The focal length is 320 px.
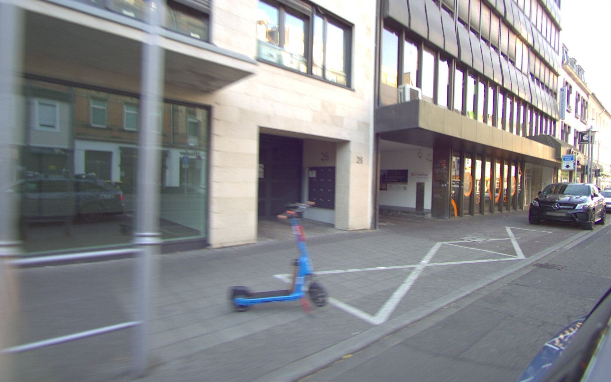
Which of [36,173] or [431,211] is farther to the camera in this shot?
[431,211]

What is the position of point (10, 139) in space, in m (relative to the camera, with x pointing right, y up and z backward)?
(-1.76, 0.28, -1.91)

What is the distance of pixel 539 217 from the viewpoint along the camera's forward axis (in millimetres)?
12646

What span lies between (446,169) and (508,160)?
7.18m

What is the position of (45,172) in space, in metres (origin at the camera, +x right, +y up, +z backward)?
(-8.34, 0.46, -10.30)

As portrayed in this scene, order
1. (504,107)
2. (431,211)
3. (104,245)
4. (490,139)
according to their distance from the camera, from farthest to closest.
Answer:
(504,107)
(431,211)
(490,139)
(104,245)

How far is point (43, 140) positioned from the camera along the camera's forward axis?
10224 mm

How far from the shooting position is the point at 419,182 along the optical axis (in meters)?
14.4

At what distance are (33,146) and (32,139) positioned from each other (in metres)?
0.21

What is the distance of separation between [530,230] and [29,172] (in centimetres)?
1652

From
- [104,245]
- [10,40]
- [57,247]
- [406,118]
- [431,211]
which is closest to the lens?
[10,40]

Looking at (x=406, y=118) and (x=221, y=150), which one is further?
(x=406, y=118)

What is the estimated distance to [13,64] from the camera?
1.92 m

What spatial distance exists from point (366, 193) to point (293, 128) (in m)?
3.33

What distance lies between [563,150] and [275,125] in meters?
19.7

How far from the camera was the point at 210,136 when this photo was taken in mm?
6527

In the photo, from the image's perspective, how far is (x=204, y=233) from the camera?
21.5 ft

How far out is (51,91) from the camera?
6.56 meters

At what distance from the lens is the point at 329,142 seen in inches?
418

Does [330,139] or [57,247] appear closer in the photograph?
[57,247]

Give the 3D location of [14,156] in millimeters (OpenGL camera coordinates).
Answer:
(-1777, 183, -1958)

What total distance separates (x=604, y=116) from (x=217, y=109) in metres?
50.3

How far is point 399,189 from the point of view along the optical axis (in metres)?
15.2
